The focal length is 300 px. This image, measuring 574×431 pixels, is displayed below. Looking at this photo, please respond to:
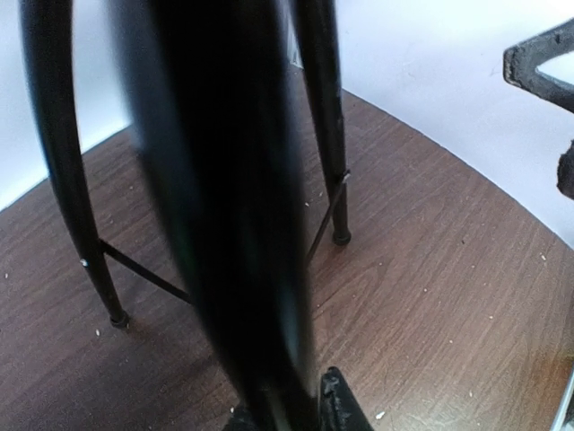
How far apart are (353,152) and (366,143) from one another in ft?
0.104

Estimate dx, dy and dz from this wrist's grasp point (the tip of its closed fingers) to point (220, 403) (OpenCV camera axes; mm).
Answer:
(-63, 96, 124)

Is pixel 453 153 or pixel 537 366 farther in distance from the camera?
pixel 453 153

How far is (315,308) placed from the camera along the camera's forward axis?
273 millimetres

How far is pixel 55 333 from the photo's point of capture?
0.232m

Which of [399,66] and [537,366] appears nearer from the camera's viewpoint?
[537,366]

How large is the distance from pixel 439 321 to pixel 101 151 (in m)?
0.504

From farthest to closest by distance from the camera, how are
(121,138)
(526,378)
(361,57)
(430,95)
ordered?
(361,57) → (430,95) → (121,138) → (526,378)

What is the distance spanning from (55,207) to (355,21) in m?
0.583

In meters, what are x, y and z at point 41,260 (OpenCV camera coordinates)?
(-0.309, 0.044, 0.278)

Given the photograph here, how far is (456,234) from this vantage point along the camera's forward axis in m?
0.331

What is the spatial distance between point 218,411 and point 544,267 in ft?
1.384

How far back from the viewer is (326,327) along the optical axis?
10.32 inches

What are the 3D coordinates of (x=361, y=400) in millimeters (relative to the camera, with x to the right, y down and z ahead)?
(57, 150, 224)

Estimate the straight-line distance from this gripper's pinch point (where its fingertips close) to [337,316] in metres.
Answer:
0.183

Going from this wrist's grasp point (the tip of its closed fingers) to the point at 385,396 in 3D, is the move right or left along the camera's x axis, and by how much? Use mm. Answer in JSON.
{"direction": "right", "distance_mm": 77}

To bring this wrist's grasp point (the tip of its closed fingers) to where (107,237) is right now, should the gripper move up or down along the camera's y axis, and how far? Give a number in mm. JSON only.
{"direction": "up", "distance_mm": 38}

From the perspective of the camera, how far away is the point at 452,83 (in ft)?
1.334

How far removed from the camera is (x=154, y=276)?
0.924 ft

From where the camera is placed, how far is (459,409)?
21.4 centimetres

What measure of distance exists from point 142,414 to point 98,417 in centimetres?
4.7

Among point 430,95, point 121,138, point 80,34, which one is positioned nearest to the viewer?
point 80,34

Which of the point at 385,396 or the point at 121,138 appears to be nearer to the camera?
the point at 385,396

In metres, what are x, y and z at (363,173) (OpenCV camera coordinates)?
(0.089, -0.066, 0.381)

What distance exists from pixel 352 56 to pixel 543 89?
0.507 meters

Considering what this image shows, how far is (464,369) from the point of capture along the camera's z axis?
9.34 inches

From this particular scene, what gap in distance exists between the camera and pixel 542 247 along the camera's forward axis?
12.81 inches
